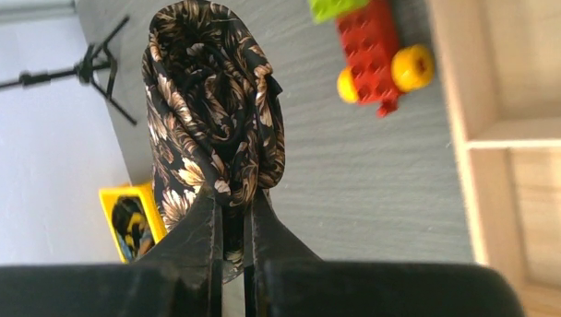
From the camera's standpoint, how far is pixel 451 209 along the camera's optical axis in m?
0.30

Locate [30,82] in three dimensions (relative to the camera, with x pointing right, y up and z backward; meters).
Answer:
(-0.377, 0.114, -0.564)

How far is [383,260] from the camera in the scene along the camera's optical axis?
361 millimetres

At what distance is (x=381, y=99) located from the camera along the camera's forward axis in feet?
0.91

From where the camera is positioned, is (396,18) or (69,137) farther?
(69,137)

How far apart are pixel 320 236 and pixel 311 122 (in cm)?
12.2

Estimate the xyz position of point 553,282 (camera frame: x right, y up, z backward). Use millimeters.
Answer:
(167, -76, -264)

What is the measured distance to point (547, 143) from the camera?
0.20 metres

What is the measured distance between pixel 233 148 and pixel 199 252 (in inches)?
1.98

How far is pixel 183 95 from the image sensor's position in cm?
13.0

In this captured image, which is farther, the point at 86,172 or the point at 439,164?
the point at 86,172

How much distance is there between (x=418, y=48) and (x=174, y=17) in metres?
0.18

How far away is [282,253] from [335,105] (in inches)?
10.72

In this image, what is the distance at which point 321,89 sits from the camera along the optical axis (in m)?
0.35

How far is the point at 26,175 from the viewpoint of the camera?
72.5 centimetres

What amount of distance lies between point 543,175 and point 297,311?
0.26 metres

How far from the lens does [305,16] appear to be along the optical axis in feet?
1.10

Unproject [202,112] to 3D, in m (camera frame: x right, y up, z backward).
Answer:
(-0.026, 0.015, -0.130)

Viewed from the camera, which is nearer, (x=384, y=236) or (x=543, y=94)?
(x=543, y=94)

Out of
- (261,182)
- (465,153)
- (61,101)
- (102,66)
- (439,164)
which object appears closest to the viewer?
(261,182)

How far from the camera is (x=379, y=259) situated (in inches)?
14.36

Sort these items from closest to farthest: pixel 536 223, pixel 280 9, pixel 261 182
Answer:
pixel 261 182 → pixel 536 223 → pixel 280 9

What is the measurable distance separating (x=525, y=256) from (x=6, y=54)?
843 millimetres
